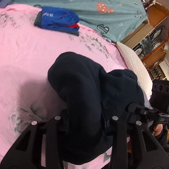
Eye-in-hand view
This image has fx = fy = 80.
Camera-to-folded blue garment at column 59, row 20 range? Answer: 254 mm
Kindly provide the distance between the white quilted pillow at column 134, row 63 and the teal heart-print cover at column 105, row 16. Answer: 530 mm
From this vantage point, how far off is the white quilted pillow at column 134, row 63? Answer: 677 mm
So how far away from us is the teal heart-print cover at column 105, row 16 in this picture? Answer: 495 mm
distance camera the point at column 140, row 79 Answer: 612 mm
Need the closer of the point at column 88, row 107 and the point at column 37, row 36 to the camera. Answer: the point at column 88, row 107
